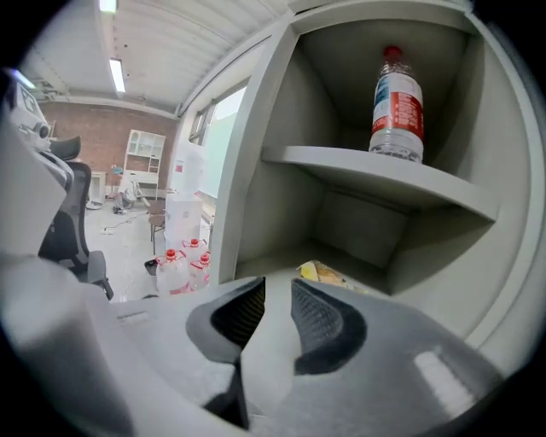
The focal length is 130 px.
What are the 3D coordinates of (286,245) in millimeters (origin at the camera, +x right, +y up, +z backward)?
(33, -84, -349)

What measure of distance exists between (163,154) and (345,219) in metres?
4.56

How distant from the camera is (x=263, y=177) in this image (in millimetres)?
204

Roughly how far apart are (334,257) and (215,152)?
2220 mm

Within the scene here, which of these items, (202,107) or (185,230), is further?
(202,107)

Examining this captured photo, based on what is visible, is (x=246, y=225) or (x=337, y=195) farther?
(x=337, y=195)

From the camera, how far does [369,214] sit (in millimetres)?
374

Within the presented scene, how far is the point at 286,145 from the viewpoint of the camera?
21.4 cm

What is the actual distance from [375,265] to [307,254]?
0.839ft

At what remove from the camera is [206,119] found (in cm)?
223.8

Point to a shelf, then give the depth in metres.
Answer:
(375, 175), 0.100 metres

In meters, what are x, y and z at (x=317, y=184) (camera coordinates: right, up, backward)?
(0.134, 0.093, -0.380)

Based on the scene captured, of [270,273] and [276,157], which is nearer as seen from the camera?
[276,157]

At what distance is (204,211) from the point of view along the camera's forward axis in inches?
74.90

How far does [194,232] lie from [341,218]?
1289 mm

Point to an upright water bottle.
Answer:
(398, 105)

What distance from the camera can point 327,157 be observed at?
12.8cm

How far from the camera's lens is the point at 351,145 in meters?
0.38

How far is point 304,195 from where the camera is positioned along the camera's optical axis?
13.18 inches
